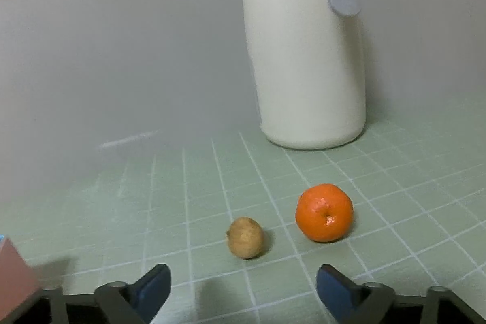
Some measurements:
Q1. If the orange mandarin located at [324, 213] swapped spots with whatever lies at the centre of the frame, would the orange mandarin located at [324, 213] head left or right?
A1. left

Q2. When handing tools across in bottom-to-top image order, which of the tall cream jug or the orange mandarin located at [324, 213] passes over last?
A2. the tall cream jug

